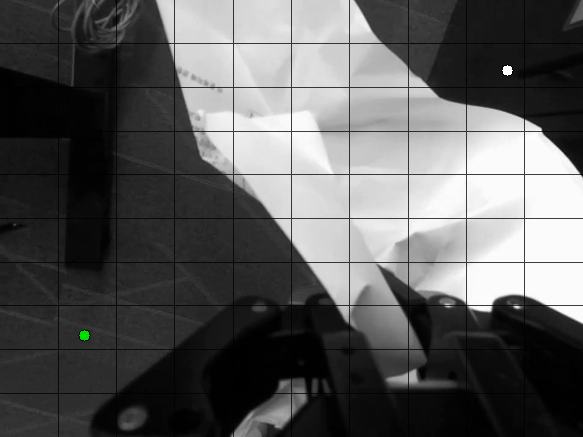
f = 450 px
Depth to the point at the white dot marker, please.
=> Roughly 59.5cm.
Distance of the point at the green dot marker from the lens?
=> Roughly 95.2cm.
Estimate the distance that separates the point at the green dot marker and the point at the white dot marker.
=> Roughly 93.0cm.
